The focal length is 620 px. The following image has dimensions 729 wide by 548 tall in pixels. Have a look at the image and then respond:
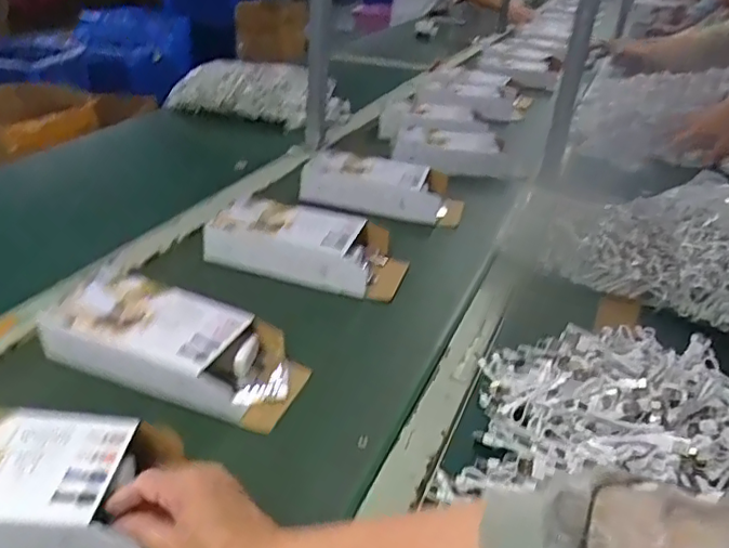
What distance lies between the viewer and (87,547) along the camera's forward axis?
0.419 meters

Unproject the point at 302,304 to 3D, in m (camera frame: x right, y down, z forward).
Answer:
(-0.078, 0.039, 0.772)

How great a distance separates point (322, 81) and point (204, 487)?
0.839 m

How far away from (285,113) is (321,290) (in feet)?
2.049

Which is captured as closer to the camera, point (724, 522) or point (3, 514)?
point (724, 522)

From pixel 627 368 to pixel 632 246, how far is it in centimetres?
23.3

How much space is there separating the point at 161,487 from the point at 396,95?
1.076 meters

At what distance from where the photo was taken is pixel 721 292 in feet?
2.341

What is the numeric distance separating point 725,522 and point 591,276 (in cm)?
54.0

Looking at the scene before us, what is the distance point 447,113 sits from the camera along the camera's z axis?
1247 millimetres

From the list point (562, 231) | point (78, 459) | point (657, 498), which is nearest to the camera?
point (657, 498)

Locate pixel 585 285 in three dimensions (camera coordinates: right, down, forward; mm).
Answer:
(279, 14, 778)

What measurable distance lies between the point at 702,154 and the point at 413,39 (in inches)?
54.88

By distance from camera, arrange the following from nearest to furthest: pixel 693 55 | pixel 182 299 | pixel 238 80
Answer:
pixel 182 299 < pixel 238 80 < pixel 693 55

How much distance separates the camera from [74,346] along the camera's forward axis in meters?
0.594

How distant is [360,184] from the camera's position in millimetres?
944

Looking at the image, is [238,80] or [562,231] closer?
[562,231]

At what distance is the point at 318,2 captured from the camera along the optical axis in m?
1.086

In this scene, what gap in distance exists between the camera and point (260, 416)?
0.576 metres

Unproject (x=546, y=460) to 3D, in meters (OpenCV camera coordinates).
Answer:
(0.140, 0.144, 0.474)

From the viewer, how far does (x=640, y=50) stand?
5.559ft

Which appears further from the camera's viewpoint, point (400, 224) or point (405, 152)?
point (405, 152)

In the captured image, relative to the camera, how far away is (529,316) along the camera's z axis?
813 millimetres
